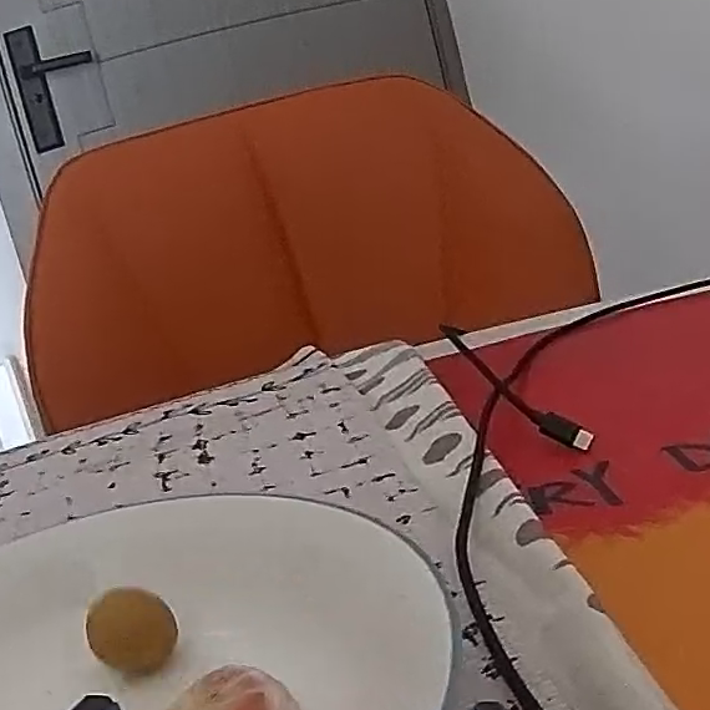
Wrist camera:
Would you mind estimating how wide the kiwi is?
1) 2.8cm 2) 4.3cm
1)
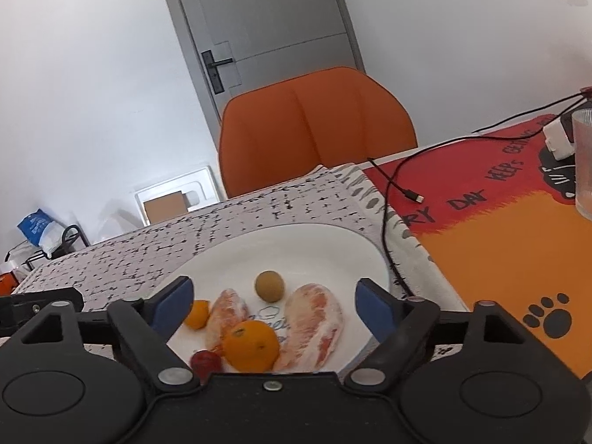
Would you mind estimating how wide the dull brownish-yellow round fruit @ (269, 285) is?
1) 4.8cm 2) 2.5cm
2)
